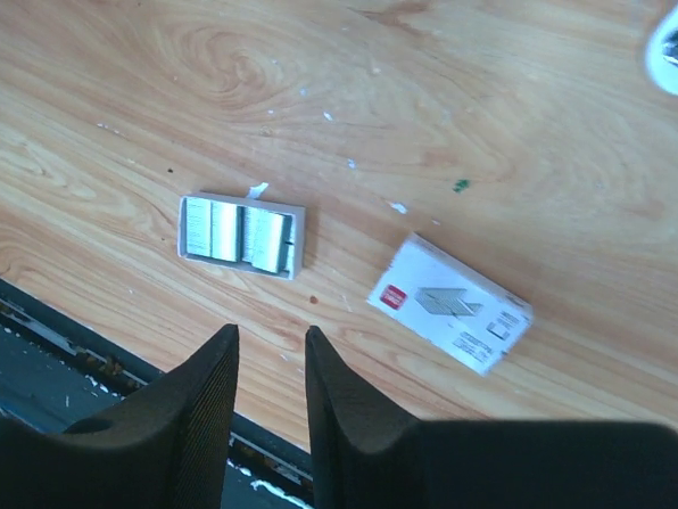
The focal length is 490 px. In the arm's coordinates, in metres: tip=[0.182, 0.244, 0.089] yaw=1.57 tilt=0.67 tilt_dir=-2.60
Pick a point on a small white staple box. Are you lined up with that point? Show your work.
Small white staple box: at (433, 293)
Going straight down, the gripper lands at: (341, 267)
Gap right in the image ≈ 0.041 m
Gap up in the image ≈ -0.001 m
Image right, in the arm's axes = (cos(yaw), sin(yaw)) = (cos(1.57), sin(1.57)) = (0.001, 1.000)
Image up, in the arm's axes = (-sin(yaw), cos(yaw)) = (-1.000, 0.001)
Move = gap right * image right + gap up * image up = 0.041 * (0.001, 1.000) + (-0.001) * (-1.000, 0.001) = (0.001, 0.041) m
Target = tip + move = (0.182, 0.244) + (0.001, 0.041) = (0.183, 0.285) m
Length of the move = sqrt(0.001^2 + 0.041^2) = 0.041 m
Lined up (within 0.02 m)? 0.041 >= 0.02, so no
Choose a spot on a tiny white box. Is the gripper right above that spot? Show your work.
Tiny white box: at (292, 211)
Going straight down, the gripper lands at: (341, 267)
Gap right in the image ≈ -0.019 m
Gap up in the image ≈ 0.025 m
Image right, in the arm's axes = (cos(yaw), sin(yaw)) = (cos(1.57), sin(1.57)) = (0.001, 1.000)
Image up, in the arm's axes = (-sin(yaw), cos(yaw)) = (-1.000, 0.001)
Move = gap right * image right + gap up * image up = -0.019 * (0.001, 1.000) + 0.025 * (-1.000, 0.001) = (-0.025, -0.019) m
Target = tip + move = (0.182, 0.244) + (-0.025, -0.019) = (0.157, 0.225) m
Length of the move = sqrt((-0.025)^2 + (-0.019)^2) = 0.031 m
Lined up (within 0.02 m)? 0.031 >= 0.02, so no
